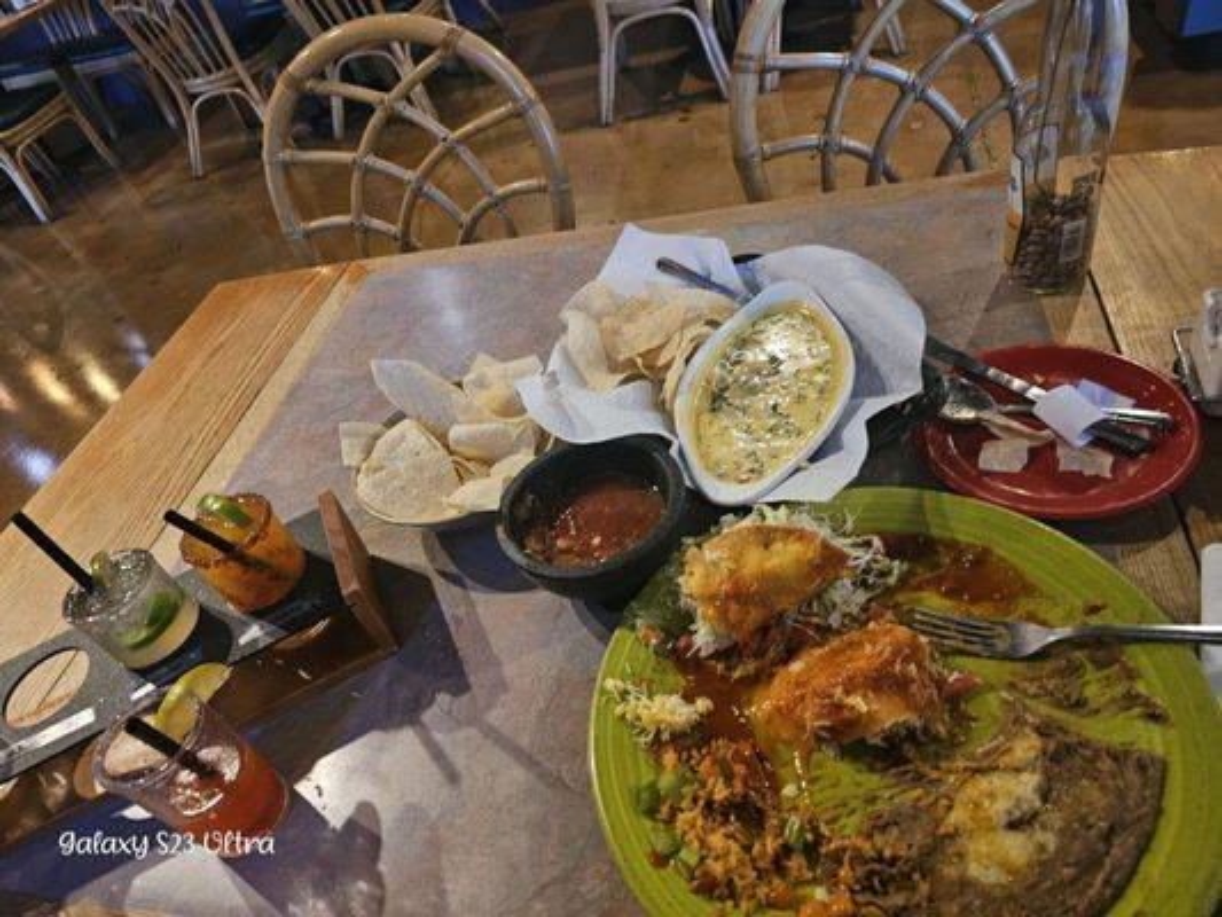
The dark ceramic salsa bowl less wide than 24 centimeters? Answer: Yep
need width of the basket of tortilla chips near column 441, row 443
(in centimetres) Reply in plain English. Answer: In reality, the basket of tortilla chips near column 441, row 443 is 16.1 centimeters wide.
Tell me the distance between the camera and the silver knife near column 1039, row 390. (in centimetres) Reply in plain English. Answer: The depth of the silver knife near column 1039, row 390 is 75.0 centimeters.
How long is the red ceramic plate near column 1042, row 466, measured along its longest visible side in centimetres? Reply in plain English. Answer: The overall length of the red ceramic plate near column 1042, row 466 works out to 17.5 centimeters.
